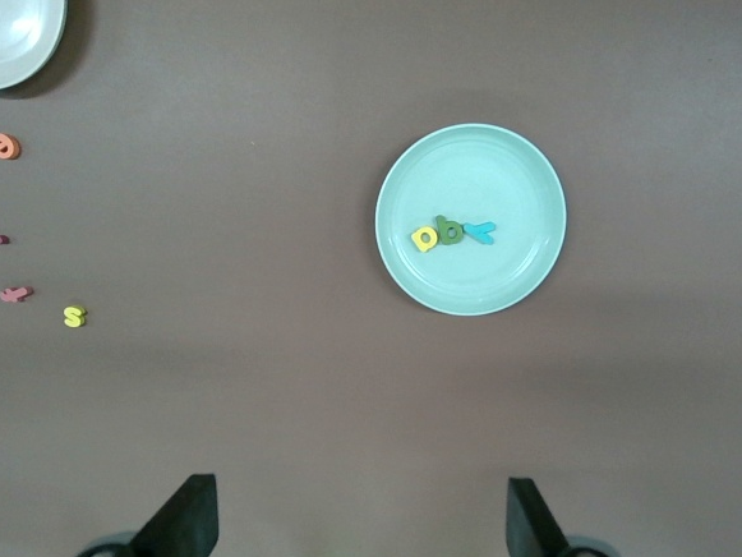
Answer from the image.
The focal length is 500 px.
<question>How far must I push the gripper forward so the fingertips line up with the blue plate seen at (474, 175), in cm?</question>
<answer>37.8 cm.</answer>
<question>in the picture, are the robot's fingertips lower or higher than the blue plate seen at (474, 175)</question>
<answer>Lower.</answer>
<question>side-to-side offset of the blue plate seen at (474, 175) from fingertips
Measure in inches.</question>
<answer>3.7 in to the right.</answer>
